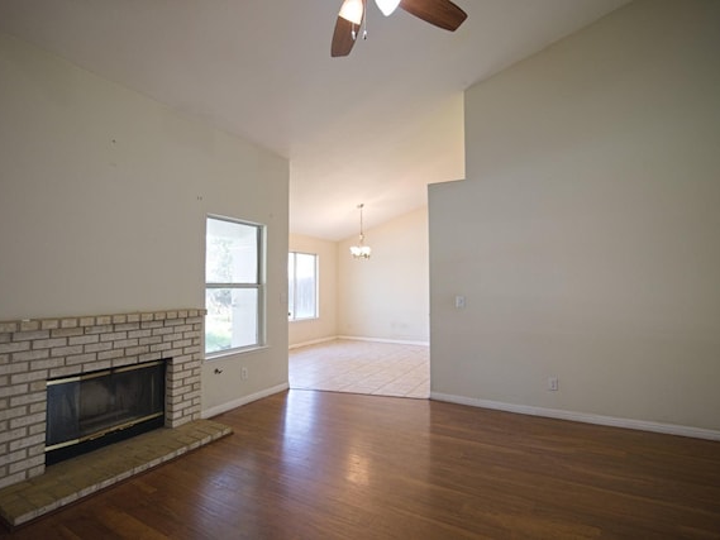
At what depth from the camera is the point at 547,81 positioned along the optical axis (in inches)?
158

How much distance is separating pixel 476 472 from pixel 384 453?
70cm

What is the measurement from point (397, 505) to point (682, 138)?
395cm

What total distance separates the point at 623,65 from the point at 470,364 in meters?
3.39

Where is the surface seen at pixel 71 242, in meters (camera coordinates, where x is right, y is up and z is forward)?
(-2.16, 0.21, 2.70)

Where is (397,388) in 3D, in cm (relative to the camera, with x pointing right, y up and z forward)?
(49, -156, 488)

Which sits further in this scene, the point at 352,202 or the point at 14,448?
the point at 352,202

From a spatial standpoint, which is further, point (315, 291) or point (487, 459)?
point (315, 291)

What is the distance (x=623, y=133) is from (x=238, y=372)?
464 cm

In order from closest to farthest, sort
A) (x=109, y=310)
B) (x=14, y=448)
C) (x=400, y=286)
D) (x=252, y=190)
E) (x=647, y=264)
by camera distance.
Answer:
(x=14, y=448), (x=109, y=310), (x=647, y=264), (x=252, y=190), (x=400, y=286)

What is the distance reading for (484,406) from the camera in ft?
13.7

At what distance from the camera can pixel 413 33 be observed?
3262mm

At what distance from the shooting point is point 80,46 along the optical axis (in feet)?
8.41

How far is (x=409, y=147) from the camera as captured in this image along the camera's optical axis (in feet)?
17.8

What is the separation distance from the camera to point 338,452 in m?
2.99

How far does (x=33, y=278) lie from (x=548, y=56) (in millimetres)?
5091

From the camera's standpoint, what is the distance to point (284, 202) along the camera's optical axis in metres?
4.77

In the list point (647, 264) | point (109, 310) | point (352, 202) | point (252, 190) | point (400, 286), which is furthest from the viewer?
point (400, 286)

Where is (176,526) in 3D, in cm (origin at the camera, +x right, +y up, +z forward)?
(-102, -143, 203)

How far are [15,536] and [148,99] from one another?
126 inches

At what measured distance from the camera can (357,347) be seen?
8.17 m

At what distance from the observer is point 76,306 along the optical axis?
2714 mm

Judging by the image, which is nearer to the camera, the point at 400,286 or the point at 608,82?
the point at 608,82
